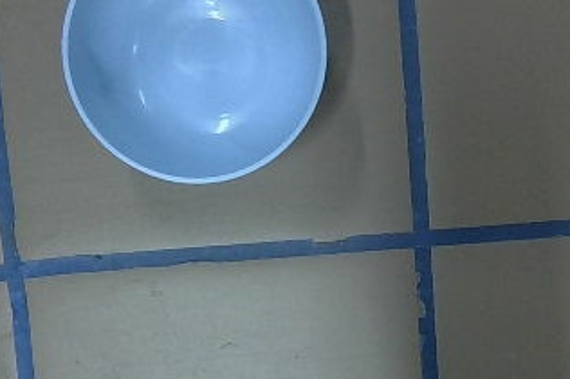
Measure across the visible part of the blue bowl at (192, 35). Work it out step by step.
Real size ≈ 13.5 cm
Edge pixels: (62, 49), (325, 49)
Apparent size = 325 − 62 = 263 px
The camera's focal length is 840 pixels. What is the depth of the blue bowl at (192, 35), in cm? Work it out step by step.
Depth = focal length × real size ÷ apparent size = 840 × 13.5 ÷ 263 = 43.1 cm
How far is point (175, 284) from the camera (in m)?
0.497
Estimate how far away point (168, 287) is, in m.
0.498
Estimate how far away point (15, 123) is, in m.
0.488
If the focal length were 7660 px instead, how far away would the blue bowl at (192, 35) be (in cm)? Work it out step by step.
Depth = focal length × real size ÷ apparent size = 7660 × 13.5 ÷ 263 = 393.2 cm
